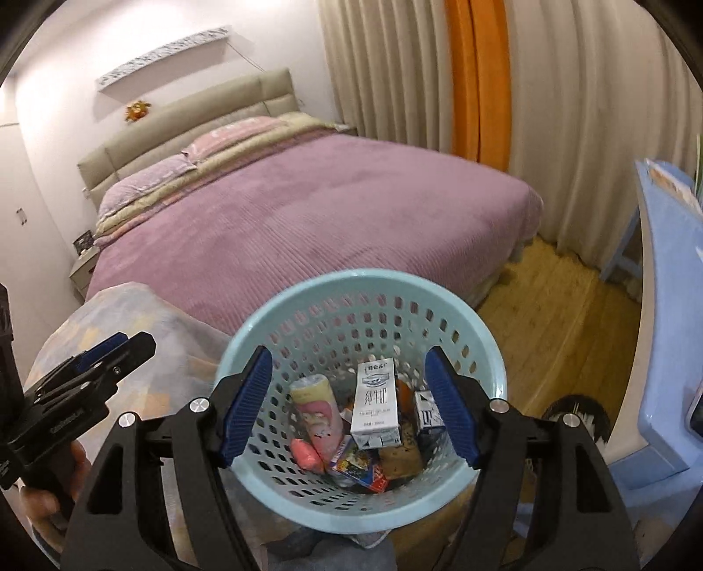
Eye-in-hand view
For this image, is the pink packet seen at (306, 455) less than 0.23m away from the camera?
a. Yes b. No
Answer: b
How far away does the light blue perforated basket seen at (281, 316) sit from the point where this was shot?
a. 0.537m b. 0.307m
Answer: b
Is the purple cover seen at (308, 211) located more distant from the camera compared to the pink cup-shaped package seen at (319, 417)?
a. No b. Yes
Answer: b
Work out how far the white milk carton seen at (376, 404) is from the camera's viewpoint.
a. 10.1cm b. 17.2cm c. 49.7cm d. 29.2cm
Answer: d
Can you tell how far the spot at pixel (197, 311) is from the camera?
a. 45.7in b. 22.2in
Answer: b
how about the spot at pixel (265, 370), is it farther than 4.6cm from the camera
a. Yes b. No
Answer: a
